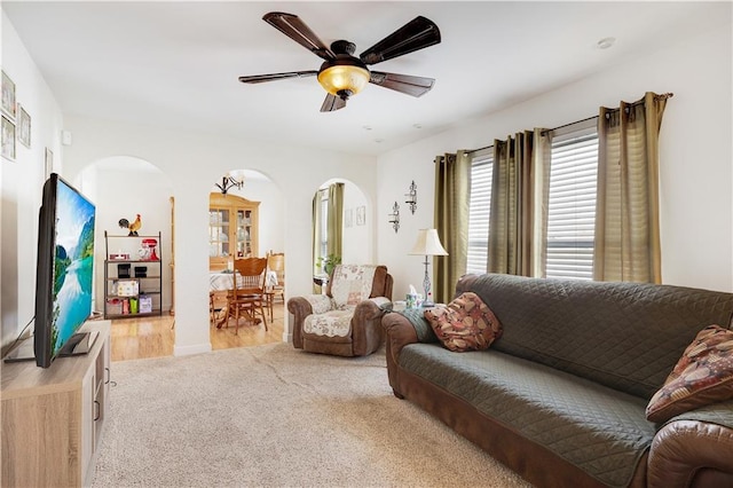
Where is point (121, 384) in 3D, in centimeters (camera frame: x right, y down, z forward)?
(-209, 120, 335)

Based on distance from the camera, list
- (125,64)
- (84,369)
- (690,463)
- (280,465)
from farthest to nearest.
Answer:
(125,64) > (280,465) > (84,369) > (690,463)

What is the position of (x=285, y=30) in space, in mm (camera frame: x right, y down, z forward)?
(-389, -1029, 1882)

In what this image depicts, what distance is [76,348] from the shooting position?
2012 mm

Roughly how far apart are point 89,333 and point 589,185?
11.7ft

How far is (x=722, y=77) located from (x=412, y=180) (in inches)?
118

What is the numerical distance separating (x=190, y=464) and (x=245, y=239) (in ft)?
19.0

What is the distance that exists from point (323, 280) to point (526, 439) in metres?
4.82

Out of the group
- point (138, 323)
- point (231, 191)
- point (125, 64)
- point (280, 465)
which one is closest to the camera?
point (280, 465)

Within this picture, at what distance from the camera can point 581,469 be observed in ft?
5.33

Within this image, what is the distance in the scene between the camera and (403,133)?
177 inches

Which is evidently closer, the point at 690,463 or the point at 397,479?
the point at 690,463

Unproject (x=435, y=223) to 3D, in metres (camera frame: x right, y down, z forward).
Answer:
(0.76, -0.22, 4.29)

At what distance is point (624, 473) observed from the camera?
1.48m

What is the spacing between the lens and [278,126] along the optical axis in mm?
4180

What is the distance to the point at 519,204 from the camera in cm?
335

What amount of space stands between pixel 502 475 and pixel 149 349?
403 cm

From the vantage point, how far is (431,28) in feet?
6.13

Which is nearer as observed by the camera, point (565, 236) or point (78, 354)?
point (78, 354)

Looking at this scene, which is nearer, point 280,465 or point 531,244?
point 280,465

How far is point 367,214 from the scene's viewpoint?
5816mm

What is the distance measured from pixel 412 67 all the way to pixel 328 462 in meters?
2.61

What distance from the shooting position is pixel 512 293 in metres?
2.87
